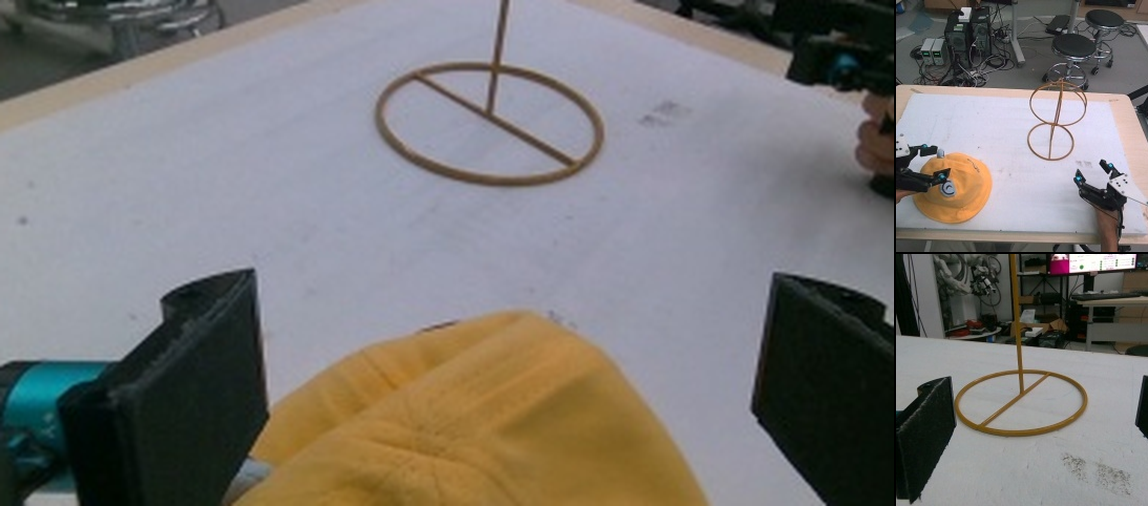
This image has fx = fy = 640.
What's the camera's distance to the surface at x=533, y=413?
I'd estimate 6.0 inches.
Tell me how far into the scene the yellow bucket hat at x=457, y=483 sits, measured from the camera.
Maybe 5.2 inches.
Is distance camera to the surface at x=551, y=39 smaller than 10 inches?
No.
Determine the distance from the surface at x=462, y=185 to the yellow bucket hat at x=457, y=483.
Estimated: 11.0 inches.
